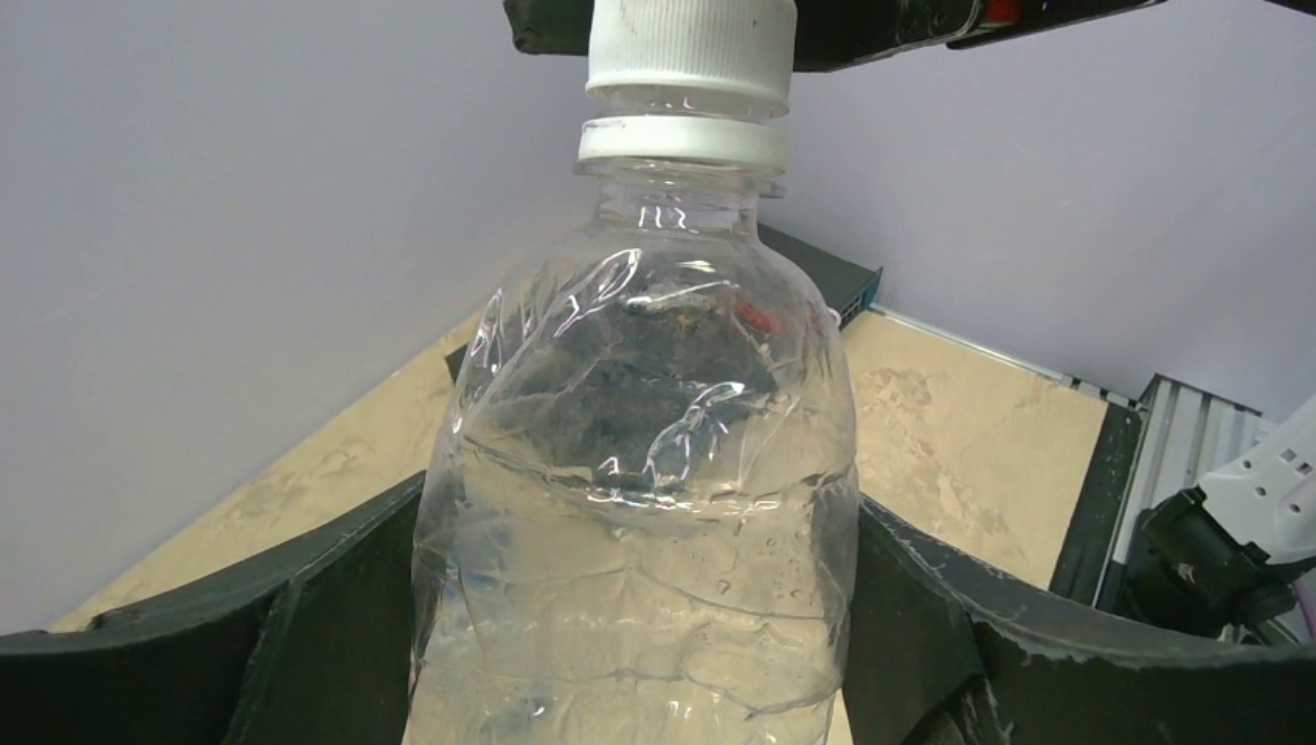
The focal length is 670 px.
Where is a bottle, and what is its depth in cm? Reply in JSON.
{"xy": [637, 523], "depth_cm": 9.6}
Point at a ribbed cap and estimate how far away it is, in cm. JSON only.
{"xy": [709, 45], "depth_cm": 8.8}
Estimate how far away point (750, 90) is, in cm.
9.2
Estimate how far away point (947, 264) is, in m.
0.807
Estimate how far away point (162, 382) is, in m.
0.585
